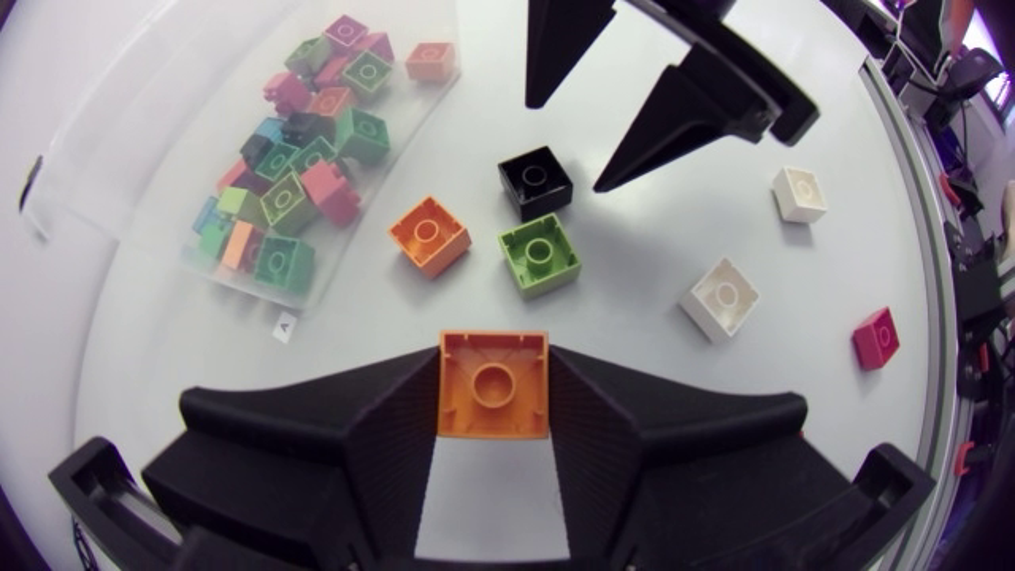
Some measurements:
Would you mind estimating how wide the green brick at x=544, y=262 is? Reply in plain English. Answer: roughly 32 millimeters
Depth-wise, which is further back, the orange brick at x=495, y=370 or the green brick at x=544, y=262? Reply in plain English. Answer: It's the green brick.
